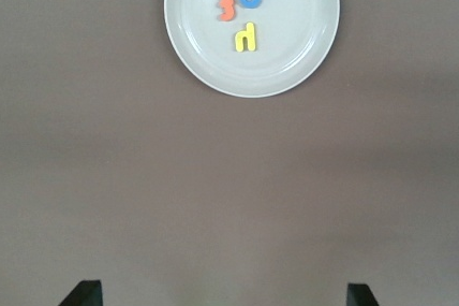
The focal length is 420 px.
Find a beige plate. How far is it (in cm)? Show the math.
Location: (292, 54)
Edges: (164, 6), (339, 6)
Apparent size = 339 - 164 = 175 px
Real size ~ 19.7 cm
Depth = focal length * real size / apparent size = 420 * 19.7 / 175 = 47.3 cm
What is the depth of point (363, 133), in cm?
54.3
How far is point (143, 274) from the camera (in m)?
0.64
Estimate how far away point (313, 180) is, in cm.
57.1
